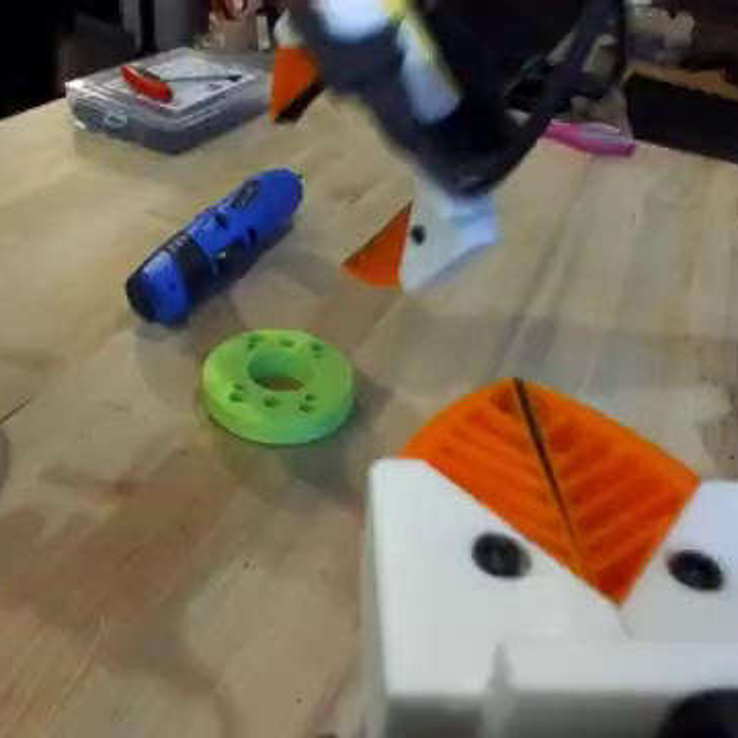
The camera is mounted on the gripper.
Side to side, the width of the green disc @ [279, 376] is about 3.4 inches.
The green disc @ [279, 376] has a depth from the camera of 17.9 inches.
